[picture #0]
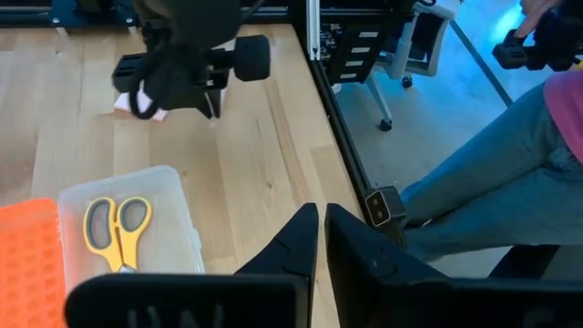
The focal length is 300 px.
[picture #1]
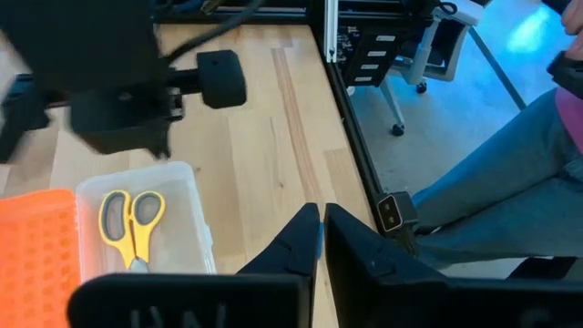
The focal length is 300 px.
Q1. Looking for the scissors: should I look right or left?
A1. Left.

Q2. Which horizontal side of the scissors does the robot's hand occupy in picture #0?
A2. Right.

